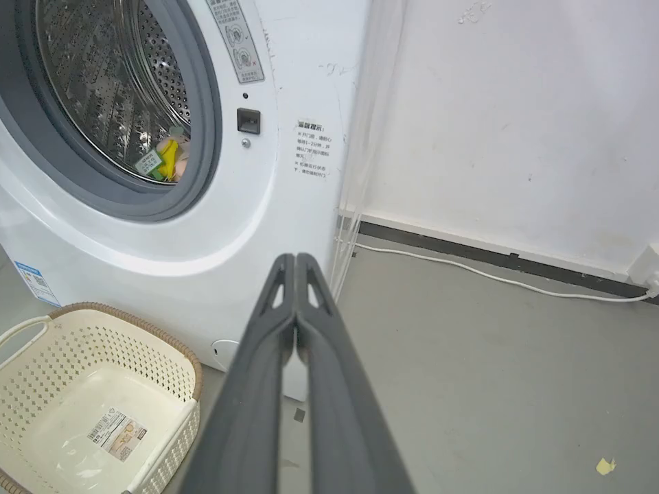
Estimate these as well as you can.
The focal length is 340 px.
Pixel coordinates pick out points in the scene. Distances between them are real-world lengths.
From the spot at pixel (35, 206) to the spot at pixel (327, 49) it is 0.512 m.
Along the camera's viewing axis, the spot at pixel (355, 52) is 0.239 m out.
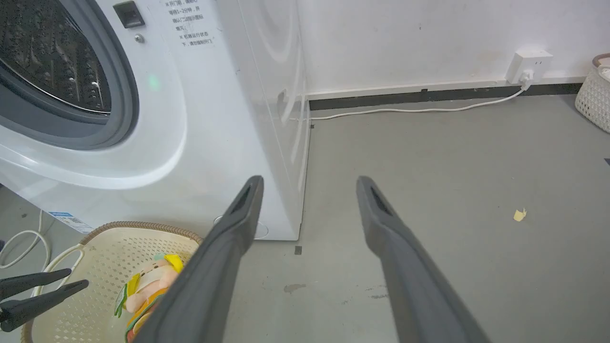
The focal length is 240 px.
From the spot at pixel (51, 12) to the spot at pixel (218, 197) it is 0.464 m.
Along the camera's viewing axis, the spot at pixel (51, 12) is 0.400 m out.
